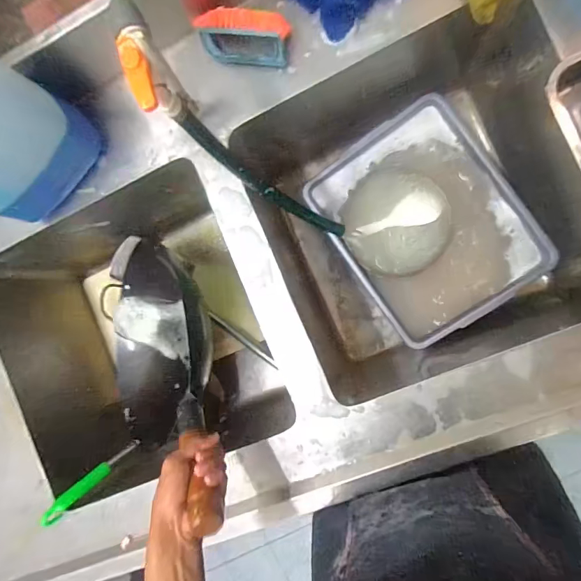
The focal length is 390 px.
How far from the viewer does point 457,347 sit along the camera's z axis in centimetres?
71.6

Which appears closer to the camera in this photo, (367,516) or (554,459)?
(367,516)

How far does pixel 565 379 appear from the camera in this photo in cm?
51.3

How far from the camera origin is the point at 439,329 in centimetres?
72.3

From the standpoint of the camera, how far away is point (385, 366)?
2.773 feet

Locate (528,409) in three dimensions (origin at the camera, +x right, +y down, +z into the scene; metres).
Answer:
(0.320, 0.160, 0.524)

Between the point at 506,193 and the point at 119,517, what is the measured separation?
2.940 ft

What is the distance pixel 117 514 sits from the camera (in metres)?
0.691

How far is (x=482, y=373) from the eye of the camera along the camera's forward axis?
545 millimetres

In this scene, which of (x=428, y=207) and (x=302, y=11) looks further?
(x=428, y=207)

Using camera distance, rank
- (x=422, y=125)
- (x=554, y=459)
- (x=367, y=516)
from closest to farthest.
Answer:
1. (x=367, y=516)
2. (x=422, y=125)
3. (x=554, y=459)

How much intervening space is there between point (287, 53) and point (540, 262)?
551 millimetres

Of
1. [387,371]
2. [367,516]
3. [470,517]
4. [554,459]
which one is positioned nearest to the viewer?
[470,517]

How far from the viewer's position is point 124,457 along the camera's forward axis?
75.3 centimetres

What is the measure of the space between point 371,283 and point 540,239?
304 mm

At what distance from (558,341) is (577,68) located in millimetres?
354

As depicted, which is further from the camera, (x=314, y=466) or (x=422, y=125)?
(x=422, y=125)

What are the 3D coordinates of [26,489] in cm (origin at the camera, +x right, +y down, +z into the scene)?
(-53.7, 40.6, 80.0)

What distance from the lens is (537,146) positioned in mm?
656

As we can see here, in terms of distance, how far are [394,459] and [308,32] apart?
632 mm

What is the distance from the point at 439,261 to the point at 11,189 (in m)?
0.729

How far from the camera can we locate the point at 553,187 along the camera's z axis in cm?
66.2

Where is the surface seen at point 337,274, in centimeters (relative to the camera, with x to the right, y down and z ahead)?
(10.4, -3.4, 86.9)
